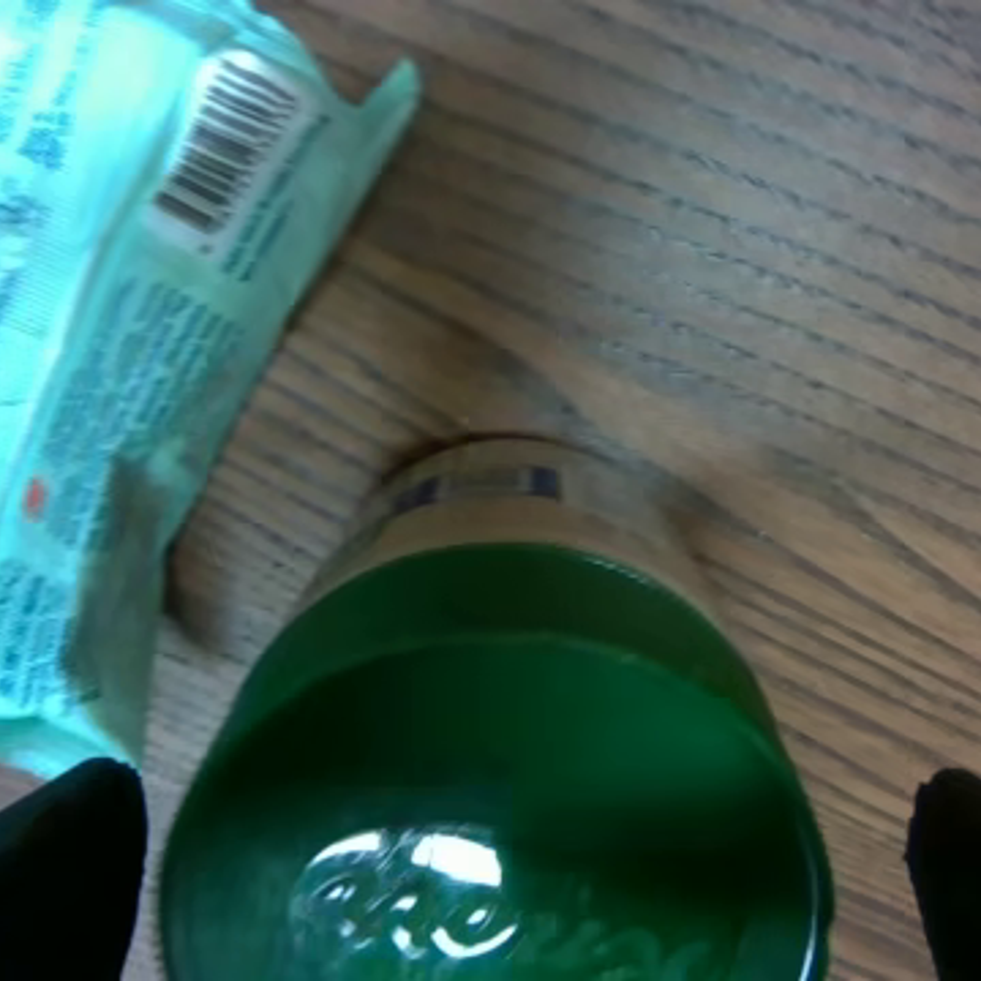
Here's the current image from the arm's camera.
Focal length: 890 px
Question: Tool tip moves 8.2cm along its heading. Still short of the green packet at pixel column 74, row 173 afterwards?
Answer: No.

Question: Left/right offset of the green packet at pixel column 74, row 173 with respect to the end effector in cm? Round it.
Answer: 7 to the left

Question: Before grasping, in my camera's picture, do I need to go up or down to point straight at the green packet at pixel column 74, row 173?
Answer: up

